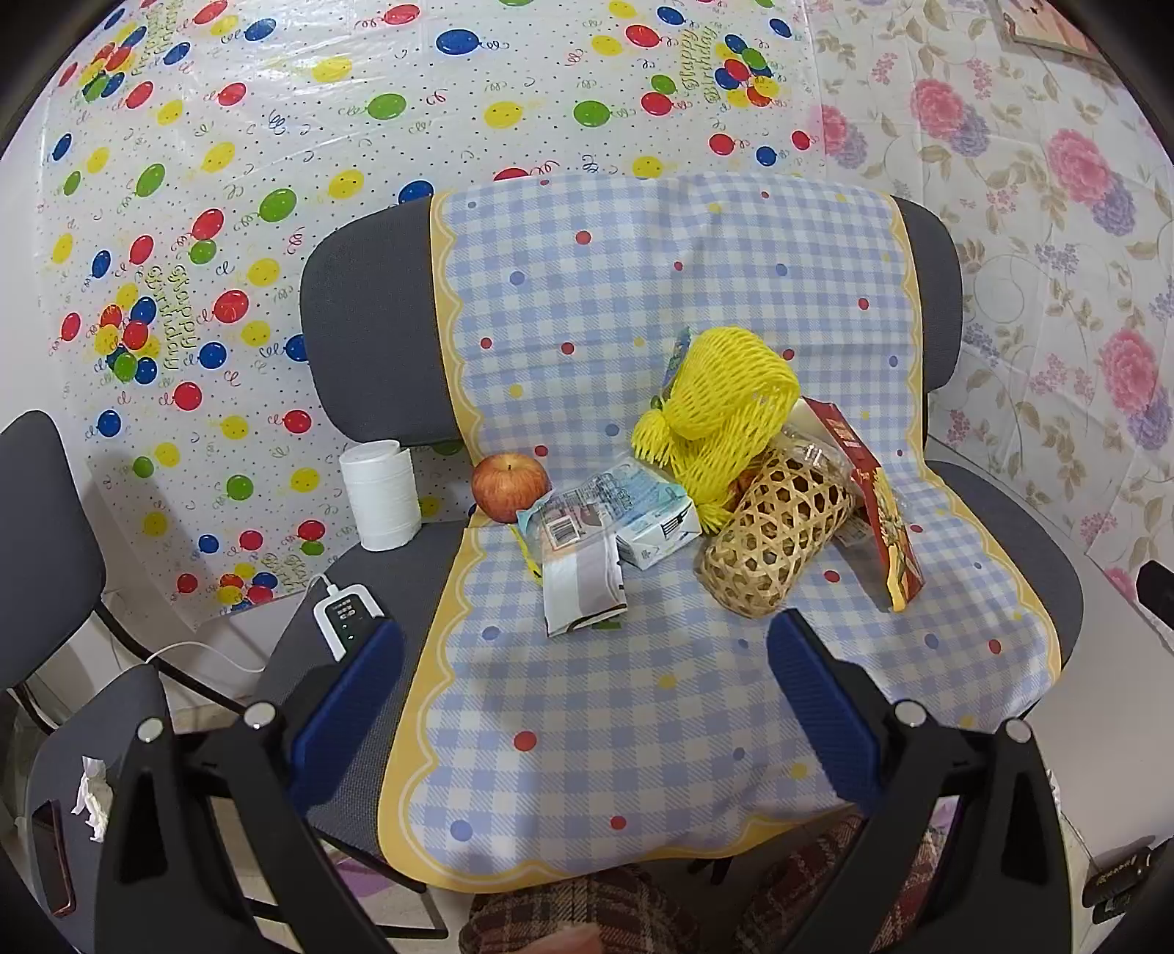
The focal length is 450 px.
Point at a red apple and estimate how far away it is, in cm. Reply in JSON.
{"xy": [507, 481], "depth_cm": 45.4}
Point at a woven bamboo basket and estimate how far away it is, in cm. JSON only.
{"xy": [792, 505], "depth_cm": 30.5}
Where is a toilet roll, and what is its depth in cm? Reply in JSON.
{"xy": [376, 472], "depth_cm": 42.0}
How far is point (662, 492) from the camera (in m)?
0.39
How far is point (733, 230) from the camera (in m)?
0.40
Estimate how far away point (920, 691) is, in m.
0.24
